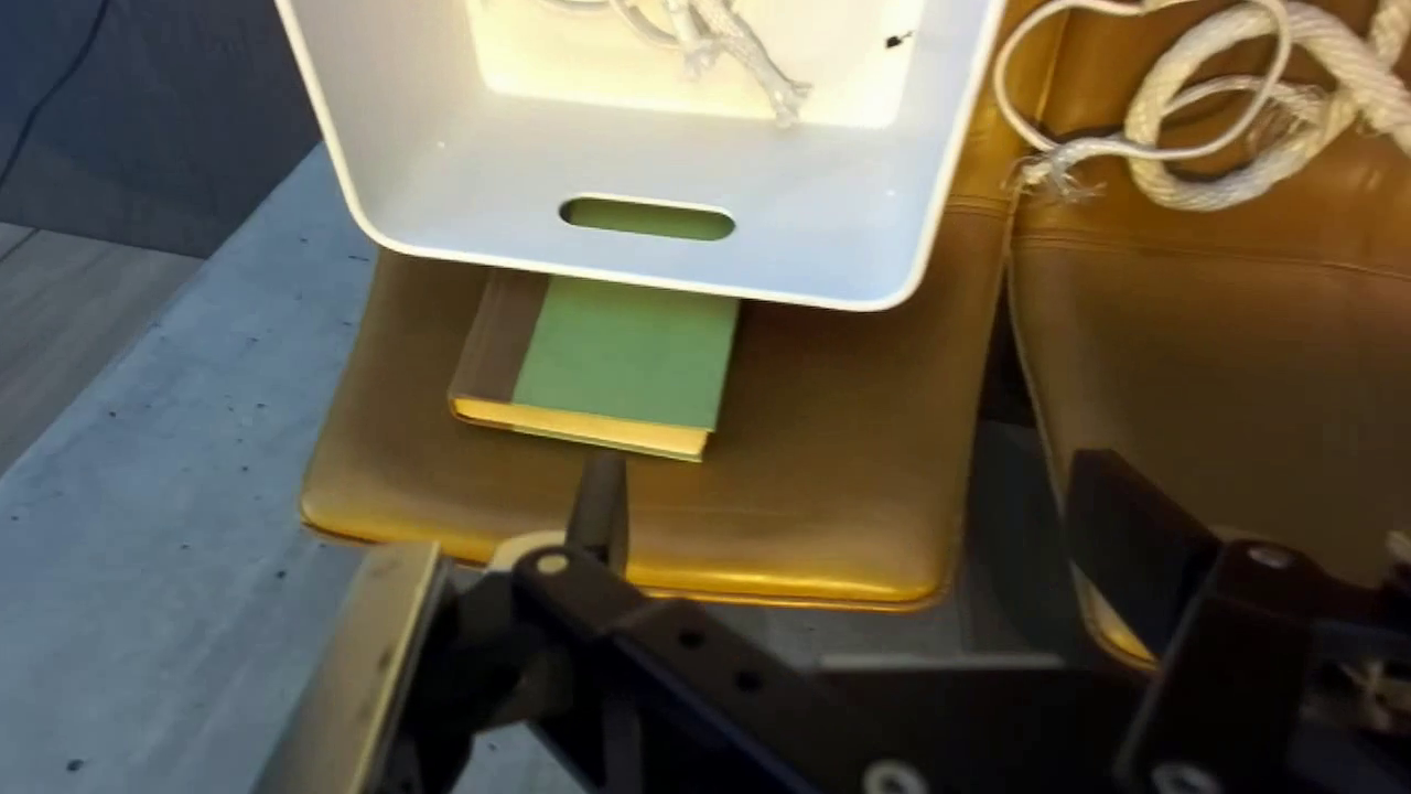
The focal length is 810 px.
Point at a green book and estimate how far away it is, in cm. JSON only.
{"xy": [595, 360], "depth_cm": 43.9}
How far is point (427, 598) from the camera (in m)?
0.105
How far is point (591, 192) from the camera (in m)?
0.465
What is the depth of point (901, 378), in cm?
46.8
